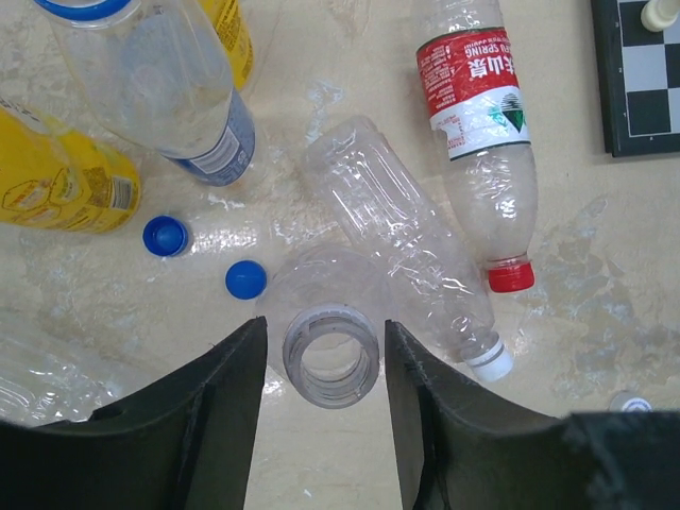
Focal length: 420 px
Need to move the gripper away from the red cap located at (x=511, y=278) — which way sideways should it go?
Left
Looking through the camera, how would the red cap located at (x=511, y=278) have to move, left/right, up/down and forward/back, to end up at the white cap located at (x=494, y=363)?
1.2 cm left / 6.1 cm down / 0.1 cm back
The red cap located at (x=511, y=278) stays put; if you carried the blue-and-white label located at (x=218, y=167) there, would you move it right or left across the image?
Right
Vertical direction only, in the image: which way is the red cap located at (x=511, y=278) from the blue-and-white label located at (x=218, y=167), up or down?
Down
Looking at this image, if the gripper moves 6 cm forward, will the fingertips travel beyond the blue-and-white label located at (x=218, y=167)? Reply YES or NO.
NO
